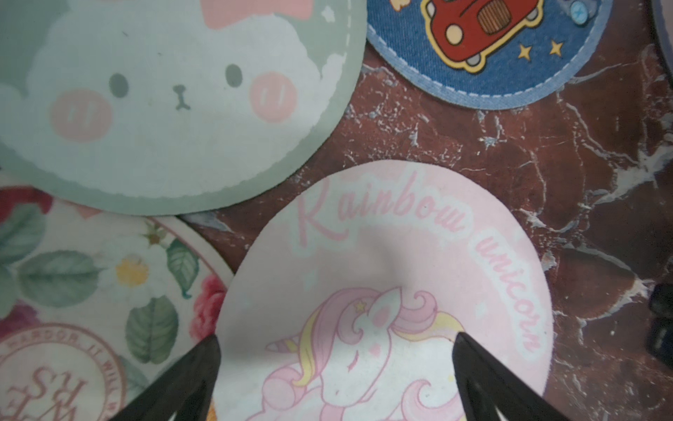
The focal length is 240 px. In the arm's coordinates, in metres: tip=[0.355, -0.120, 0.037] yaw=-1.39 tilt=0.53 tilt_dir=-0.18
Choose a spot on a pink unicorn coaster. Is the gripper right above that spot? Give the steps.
Pink unicorn coaster: at (396, 259)
Where the gripper would land: (327, 320)
Gap right in the image ≈ 0.035 m
Gap up in the image ≈ 0.027 m
Image right, in the arm's axes = (cos(yaw), sin(yaw)) = (cos(-1.39), sin(-1.39)) = (0.180, -0.984)
Image up, in the arm's axes = (-sin(yaw), cos(yaw)) = (0.984, 0.180)
Move = gap right · image right + gap up · image up = 0.035 · (0.180, -0.984) + 0.027 · (0.984, 0.180) = (0.033, -0.030) m
Goal = tip + move = (0.355, -0.120) + (0.033, -0.030) = (0.388, -0.150) m
Length of the move = √(0.033² + (-0.030)²) = 0.045 m
Lined up (within 0.02 m)? 0.045 ≥ 0.02, so no
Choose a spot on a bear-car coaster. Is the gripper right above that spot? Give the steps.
Bear-car coaster: at (489, 54)
Where the gripper would land: (327, 320)
Gap right in the image ≈ 0.088 m
Gap up in the image ≈ 0.129 m
Image right, in the arm's axes = (cos(yaw), sin(yaw)) = (cos(-1.39), sin(-1.39)) = (0.180, -0.984)
Image up, in the arm's axes = (-sin(yaw), cos(yaw)) = (0.984, 0.180)
Move = gap right · image right + gap up · image up = 0.088 · (0.180, -0.984) + 0.129 · (0.984, 0.180) = (0.143, -0.063) m
Goal = tip + move = (0.355, -0.120) + (0.143, -0.063) = (0.498, -0.183) m
Length of the move = √(0.143² + (-0.063)²) = 0.156 m
Lined up (within 0.02 m)? 0.156 ≥ 0.02, so no
